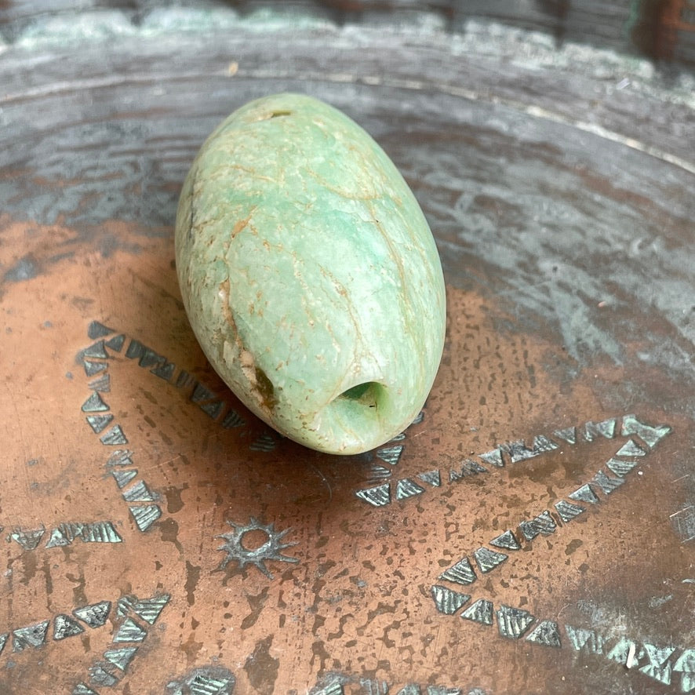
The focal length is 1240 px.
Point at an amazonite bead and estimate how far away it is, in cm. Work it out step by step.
Pixel: (311, 273)
Opposite edges: (251, 103), (367, 449)
Size in the image = √((367 − 251)² + (449 − 103)²) = 365 px
True size ≈ 4.1 cm
Depth = focal length × true size ÷ size in the image = 1240 × 4.1 ÷ 365 = 13.9 cm
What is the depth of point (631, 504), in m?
0.145
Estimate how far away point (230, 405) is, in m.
0.157
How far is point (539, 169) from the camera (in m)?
0.197
